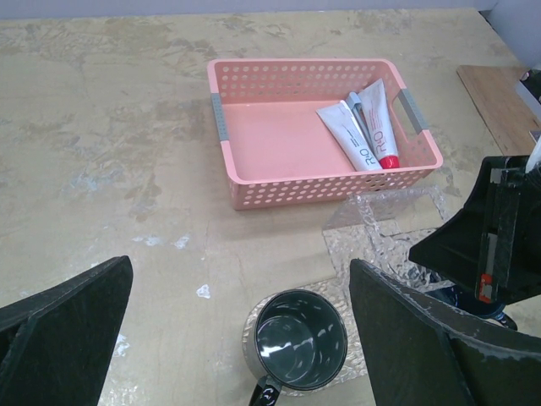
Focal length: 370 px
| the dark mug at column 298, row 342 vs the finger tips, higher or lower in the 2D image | lower |
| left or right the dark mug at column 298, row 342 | right |
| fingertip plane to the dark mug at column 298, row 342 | 77 millimetres |
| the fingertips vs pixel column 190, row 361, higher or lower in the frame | higher |
